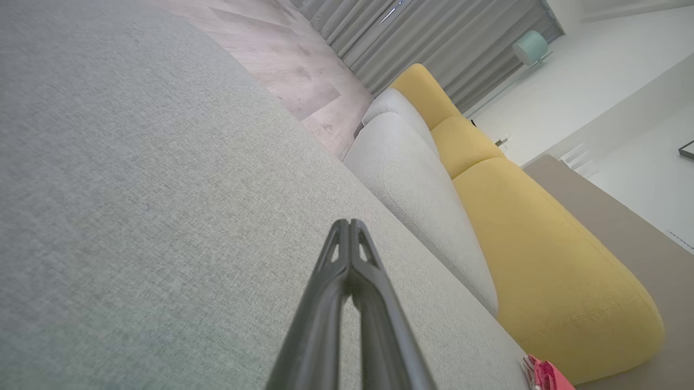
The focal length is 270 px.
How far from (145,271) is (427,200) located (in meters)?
0.677

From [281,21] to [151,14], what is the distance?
93.46 inches

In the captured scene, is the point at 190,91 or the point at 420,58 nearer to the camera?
the point at 190,91

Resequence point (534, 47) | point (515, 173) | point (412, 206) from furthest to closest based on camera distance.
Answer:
point (534, 47)
point (515, 173)
point (412, 206)

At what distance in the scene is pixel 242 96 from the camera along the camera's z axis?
0.986 ft

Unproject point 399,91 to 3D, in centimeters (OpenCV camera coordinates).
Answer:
(52.7, -114.6, 263.4)

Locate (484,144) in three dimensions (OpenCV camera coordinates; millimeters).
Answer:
(901, -402, 1717)

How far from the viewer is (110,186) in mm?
137

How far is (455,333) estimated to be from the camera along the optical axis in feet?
1.057

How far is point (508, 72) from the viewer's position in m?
3.093

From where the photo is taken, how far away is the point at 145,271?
0.127 m

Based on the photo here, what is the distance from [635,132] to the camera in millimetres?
1528

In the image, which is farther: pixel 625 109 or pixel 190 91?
pixel 625 109

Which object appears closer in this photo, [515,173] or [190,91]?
[190,91]

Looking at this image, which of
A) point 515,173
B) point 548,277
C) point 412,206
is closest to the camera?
point 412,206

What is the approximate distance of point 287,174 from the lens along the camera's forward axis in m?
0.261

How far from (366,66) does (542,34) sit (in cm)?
200.8

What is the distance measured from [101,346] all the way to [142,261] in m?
0.040

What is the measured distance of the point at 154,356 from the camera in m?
0.113

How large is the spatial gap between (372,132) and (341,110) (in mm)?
918

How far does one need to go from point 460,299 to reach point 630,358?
692 millimetres

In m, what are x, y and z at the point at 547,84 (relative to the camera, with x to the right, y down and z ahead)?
(1.784, -1.082, 2.282)

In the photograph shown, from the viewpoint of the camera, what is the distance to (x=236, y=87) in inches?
11.95
